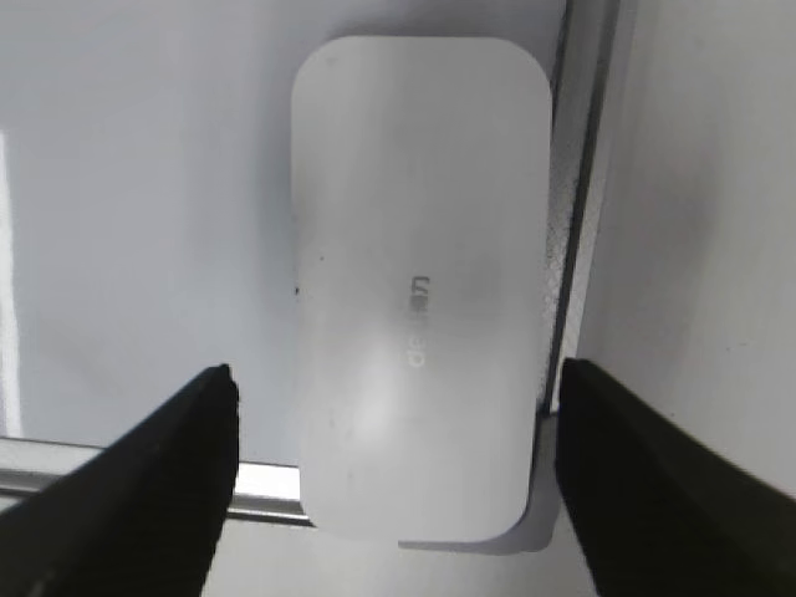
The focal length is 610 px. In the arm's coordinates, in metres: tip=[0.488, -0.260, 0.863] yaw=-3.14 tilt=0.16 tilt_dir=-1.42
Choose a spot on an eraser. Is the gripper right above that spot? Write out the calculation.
Eraser: pixel (422, 286)
Going straight down, the gripper lands at: (395, 355)
Offset right in the picture ≈ 0.006 m
Offset up in the picture ≈ 0.017 m
Picture right, in the arm's axes = (cos(yaw), sin(yaw)) = (cos(-3.14), sin(-3.14)) = (-1.000, -0.002)
Picture up, in the arm's axes = (-sin(yaw), cos(yaw)) = (0.002, -1.000)
Move = offset right · picture right + offset up · picture up = 0.006 · (-1.000, -0.002) + 0.017 · (0.002, -1.000) = (-0.006, -0.017) m
Target = tip + move = (0.488, -0.260) + (-0.006, -0.017) = (0.482, -0.277) m
Length of the move = √((-0.006)² + (-0.017)²) = 0.018 m
Lined up (within 0.02 m)? 0.018 < 0.02, so yes
